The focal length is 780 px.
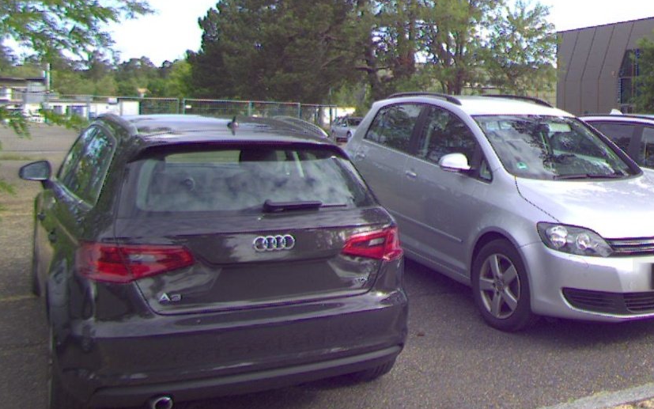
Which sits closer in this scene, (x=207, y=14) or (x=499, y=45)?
(x=499, y=45)

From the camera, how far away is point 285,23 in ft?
151

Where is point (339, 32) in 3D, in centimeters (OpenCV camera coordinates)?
(74, -1003, 4742)

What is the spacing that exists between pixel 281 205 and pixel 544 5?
140 ft

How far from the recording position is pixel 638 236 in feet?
17.0

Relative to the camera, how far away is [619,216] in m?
5.04

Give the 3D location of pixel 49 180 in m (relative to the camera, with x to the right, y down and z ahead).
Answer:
(-1.79, -0.18, 5.73)

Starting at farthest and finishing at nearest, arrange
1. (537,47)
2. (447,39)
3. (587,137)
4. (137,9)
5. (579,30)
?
(579,30) → (447,39) → (537,47) → (137,9) → (587,137)

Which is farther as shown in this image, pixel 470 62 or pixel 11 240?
pixel 470 62

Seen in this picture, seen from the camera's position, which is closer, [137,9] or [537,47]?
[137,9]

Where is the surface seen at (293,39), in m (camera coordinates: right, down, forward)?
(-1.90, -9.31, 46.47)

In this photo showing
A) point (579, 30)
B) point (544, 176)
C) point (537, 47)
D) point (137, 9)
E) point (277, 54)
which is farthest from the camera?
point (579, 30)

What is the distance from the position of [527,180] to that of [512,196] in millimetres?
210

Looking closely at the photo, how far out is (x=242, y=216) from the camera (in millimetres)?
3799

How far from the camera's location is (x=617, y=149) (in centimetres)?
628

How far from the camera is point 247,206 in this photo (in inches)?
152

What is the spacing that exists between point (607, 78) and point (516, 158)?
66927 millimetres

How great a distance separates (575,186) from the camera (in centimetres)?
532

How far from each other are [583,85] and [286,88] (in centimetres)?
3671

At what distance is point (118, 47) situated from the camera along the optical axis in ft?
51.6

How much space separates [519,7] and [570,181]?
4061cm

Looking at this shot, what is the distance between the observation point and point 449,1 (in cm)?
4037

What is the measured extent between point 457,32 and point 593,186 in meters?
39.8
